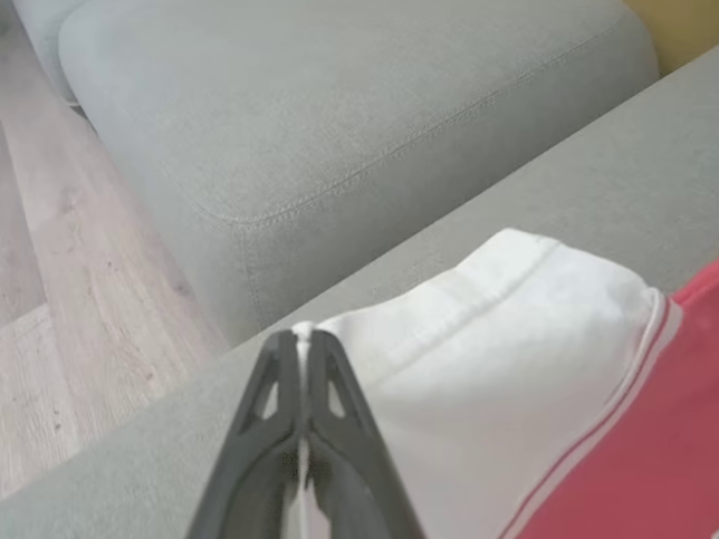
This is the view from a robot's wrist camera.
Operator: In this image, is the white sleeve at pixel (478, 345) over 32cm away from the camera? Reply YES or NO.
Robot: NO.
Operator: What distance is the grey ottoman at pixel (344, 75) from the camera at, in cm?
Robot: 59.9cm.
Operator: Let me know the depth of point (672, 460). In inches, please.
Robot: 8.6in.
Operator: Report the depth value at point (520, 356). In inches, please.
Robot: 5.7in.
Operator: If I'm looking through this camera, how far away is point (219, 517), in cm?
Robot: 6.3cm.
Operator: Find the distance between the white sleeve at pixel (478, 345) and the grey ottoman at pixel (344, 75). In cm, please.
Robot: 51.1cm.
